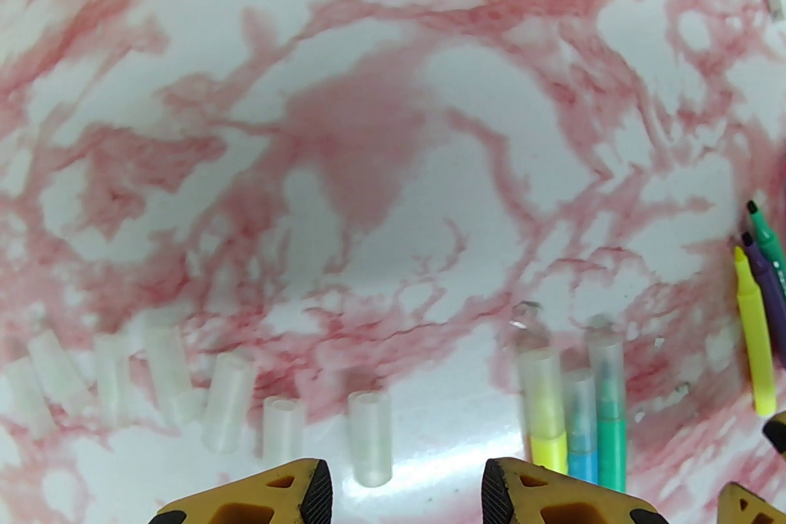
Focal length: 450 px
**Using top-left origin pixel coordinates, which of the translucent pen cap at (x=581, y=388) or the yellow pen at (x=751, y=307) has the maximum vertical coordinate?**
the translucent pen cap

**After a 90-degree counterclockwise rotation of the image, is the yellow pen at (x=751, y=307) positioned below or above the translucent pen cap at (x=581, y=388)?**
above

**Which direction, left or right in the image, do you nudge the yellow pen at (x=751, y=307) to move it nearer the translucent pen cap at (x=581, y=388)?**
left

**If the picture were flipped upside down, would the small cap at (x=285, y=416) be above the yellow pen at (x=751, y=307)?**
yes

